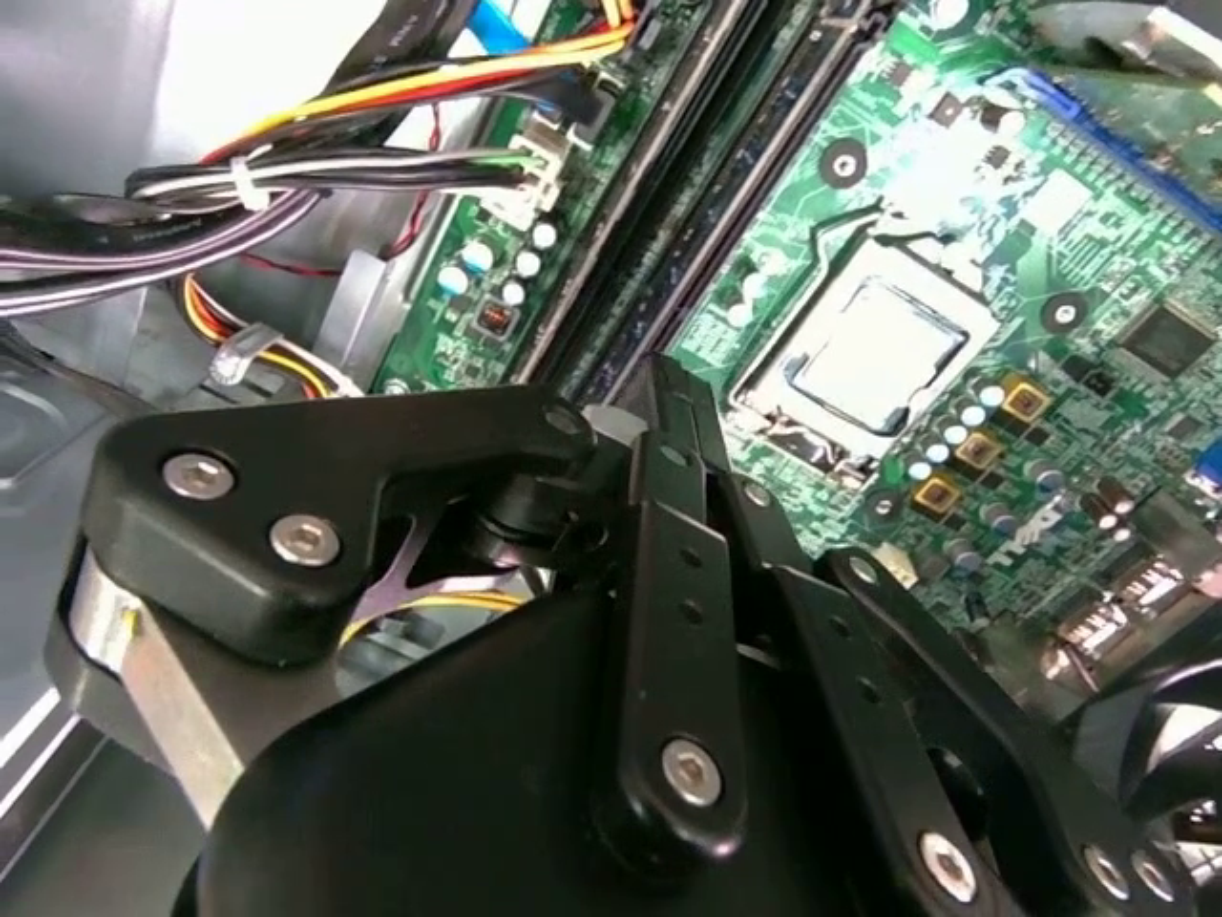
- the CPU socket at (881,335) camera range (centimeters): 20.4
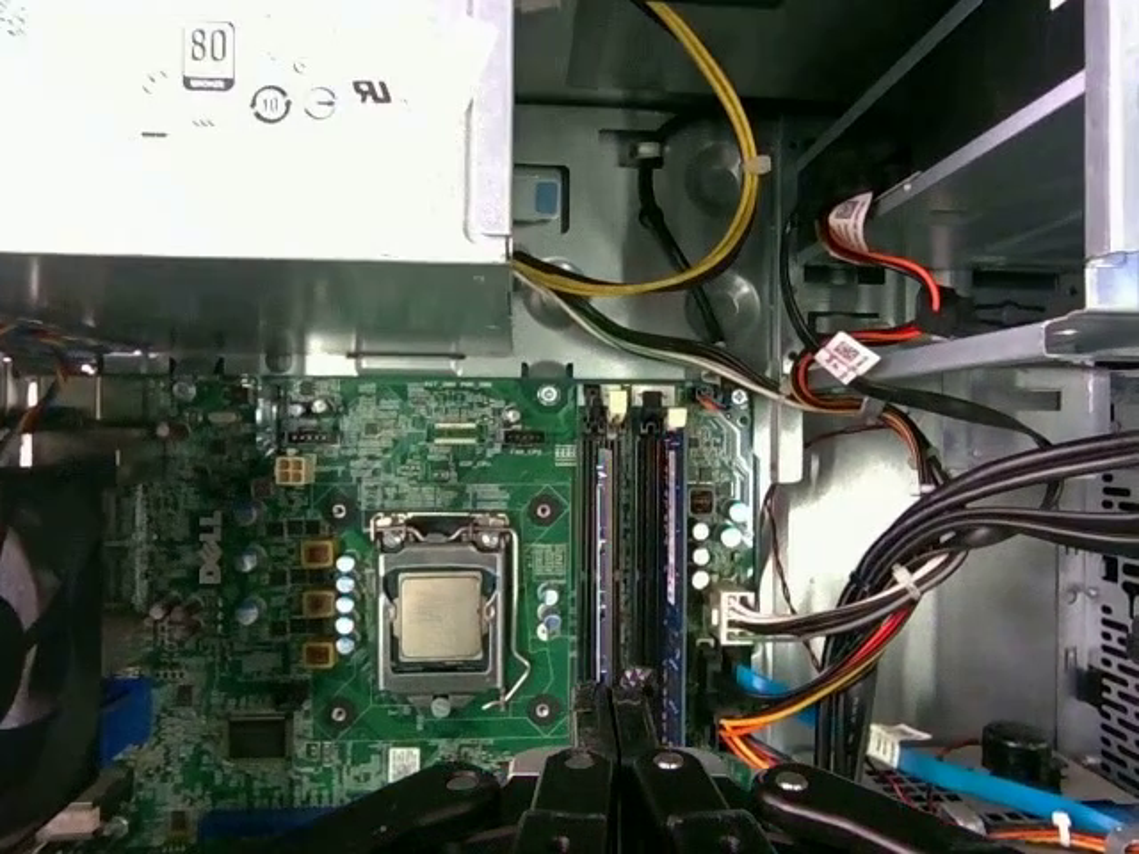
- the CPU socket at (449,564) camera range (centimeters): 25.6
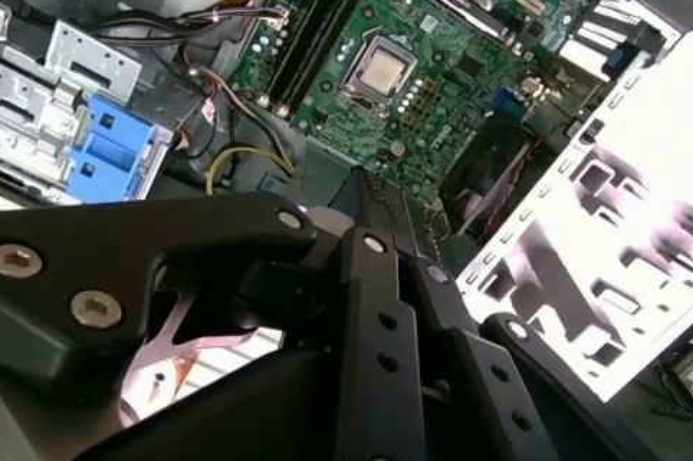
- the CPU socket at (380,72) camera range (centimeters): 52.1
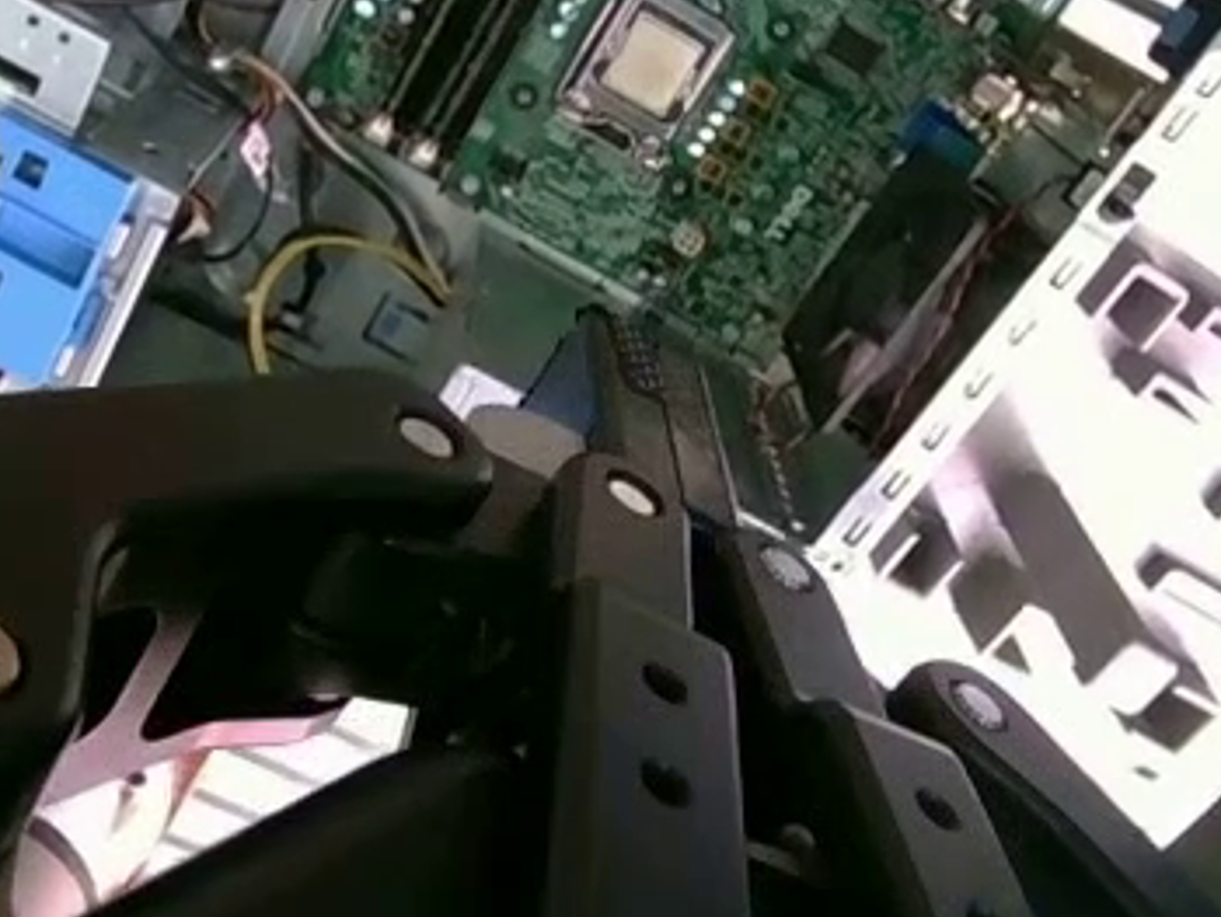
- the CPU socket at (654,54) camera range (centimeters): 54.9
